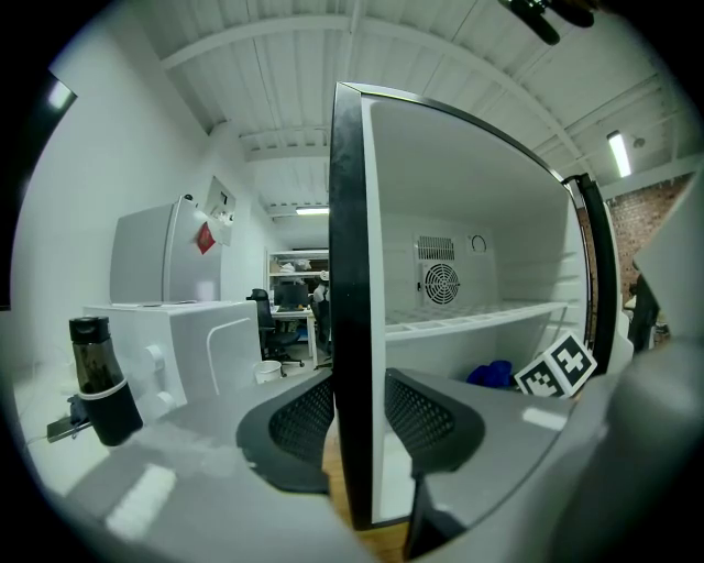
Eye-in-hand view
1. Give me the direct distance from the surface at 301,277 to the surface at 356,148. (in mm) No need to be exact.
Best guess: 3535 mm.
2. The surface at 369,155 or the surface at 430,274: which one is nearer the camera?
That would be the surface at 369,155.
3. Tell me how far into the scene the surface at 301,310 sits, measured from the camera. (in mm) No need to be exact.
The surface at 301,310 sits about 2856 mm away.
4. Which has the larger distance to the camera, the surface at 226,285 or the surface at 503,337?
the surface at 226,285
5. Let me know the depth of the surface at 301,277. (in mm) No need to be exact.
About 3423 mm.
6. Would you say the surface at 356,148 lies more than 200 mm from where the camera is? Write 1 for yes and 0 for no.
0
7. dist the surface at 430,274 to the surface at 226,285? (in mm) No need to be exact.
About 2008 mm.
